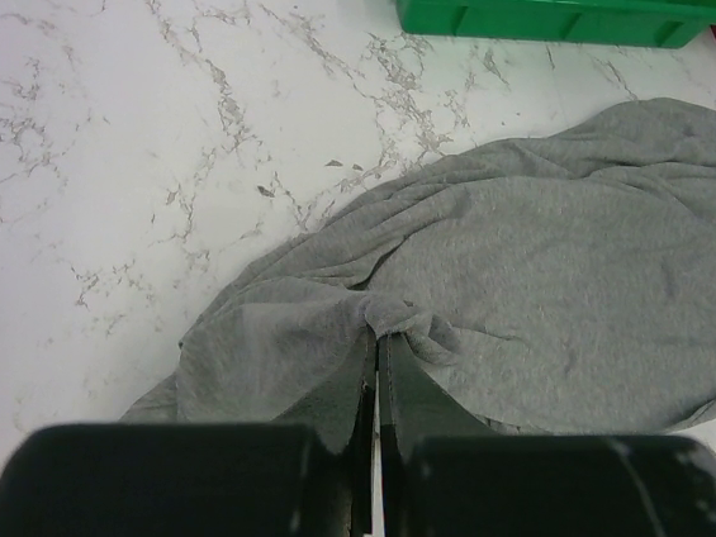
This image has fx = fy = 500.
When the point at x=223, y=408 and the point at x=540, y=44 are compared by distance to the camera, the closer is the point at x=223, y=408.
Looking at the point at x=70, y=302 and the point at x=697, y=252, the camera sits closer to the point at x=70, y=302.
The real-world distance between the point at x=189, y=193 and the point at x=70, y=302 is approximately 11.4 cm.
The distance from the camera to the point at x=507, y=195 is 39.9 cm.
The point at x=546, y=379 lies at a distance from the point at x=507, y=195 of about 15.2 cm.
